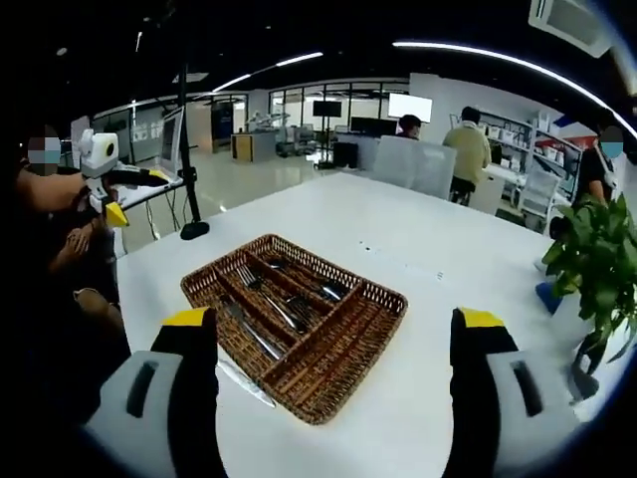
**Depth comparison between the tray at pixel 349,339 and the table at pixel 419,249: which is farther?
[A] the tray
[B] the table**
[B] the table

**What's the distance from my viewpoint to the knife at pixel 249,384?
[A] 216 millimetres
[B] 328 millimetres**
[A] 216 millimetres

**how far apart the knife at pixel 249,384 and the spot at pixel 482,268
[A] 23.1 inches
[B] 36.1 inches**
[A] 23.1 inches

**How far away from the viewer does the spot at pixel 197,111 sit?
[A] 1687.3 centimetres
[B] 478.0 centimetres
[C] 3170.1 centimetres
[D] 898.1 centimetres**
[B] 478.0 centimetres

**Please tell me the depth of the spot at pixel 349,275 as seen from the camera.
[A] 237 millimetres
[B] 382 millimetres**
[B] 382 millimetres

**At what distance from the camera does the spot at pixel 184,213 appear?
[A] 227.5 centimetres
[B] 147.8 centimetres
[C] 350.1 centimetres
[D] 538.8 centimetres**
[A] 227.5 centimetres

